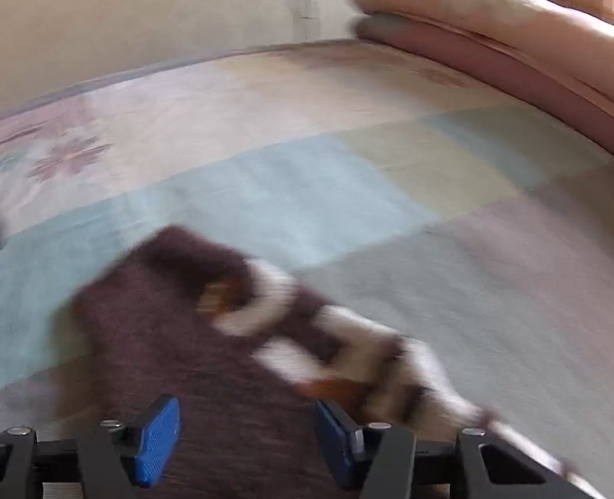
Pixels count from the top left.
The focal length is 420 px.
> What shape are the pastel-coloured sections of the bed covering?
Roughly rectangular patches
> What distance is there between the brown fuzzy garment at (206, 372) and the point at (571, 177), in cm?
44.0 cm.
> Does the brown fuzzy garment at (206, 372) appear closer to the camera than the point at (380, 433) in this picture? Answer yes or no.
No.
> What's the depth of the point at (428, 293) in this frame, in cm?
25.5 cm.
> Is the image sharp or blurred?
The image is noticeably blurred across much of the scene.
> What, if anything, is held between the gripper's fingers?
Nothing appears to be gripped
